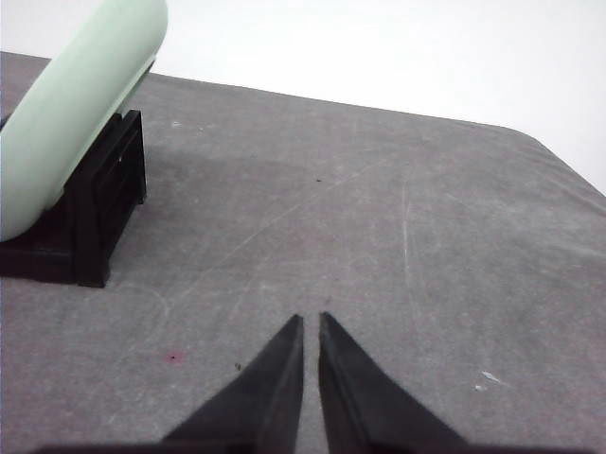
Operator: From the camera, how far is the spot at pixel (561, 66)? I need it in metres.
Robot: 0.665
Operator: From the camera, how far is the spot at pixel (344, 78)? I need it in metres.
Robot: 0.671
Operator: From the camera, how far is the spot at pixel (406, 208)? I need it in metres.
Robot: 0.435
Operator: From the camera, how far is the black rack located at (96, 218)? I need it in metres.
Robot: 0.255
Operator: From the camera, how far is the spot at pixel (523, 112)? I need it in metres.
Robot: 0.703
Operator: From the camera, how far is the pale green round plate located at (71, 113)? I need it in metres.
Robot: 0.199
